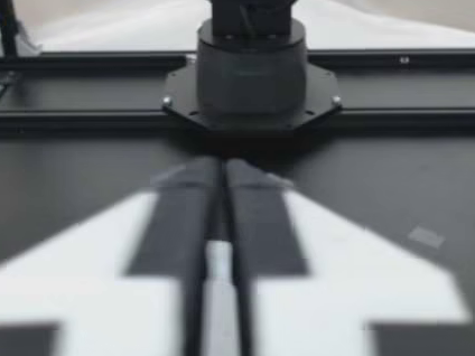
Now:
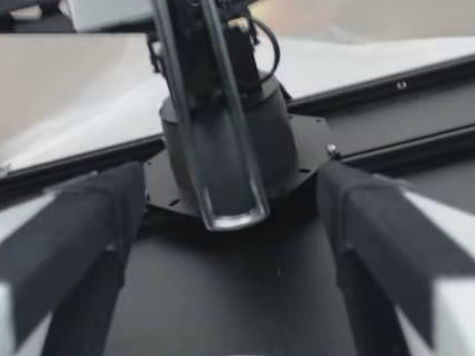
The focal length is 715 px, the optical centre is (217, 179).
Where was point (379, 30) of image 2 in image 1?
[395, 6]
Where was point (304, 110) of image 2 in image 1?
[318, 61]
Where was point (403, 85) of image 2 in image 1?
[406, 60]
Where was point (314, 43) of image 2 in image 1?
[334, 2]
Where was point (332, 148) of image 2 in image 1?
[336, 99]
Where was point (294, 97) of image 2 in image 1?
[311, 48]
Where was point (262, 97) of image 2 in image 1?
[289, 42]
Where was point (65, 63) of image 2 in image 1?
out of view
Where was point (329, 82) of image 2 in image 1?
[342, 41]
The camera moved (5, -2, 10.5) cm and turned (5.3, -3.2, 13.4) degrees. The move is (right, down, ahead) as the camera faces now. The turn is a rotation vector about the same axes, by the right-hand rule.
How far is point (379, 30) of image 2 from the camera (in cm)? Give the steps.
Same point in image 1: (395, 6)
Lens distortion: small
Corrected for the turn = (395, 6) rotated by (-5.3, 3.2, -13.4) degrees = (396, 32)
Parallax in x = 396 - 379 = 17 px
Pixels from centre = 396 - 217 = 179 px
Depth = (focal length * move right - pixels from centre * move ahead) / parallax = (715 * 5 - 179 * 10.5) / 17 = (3575 - 1879.5) / 17 = 1695.5 / 17 = 99.7 cm
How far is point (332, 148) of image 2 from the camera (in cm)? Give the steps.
Same point in image 1: (336, 99)
Lens distortion: small
Corrected for the turn = (336, 99) rotated by (-5.3, 3.2, -13.4) degrees = (362, 134)
Parallax in x = 362 - 332 = 30 px
Pixels from centre = 362 - 217 = 145 px
Depth = (focal length * move right - pixels from centre * move ahead) / parallax = (715 * 5 - 145 * 10.5) / 30 = (3575 - 1522.5) / 30 = 2052.5 / 30 = 68.4 cm
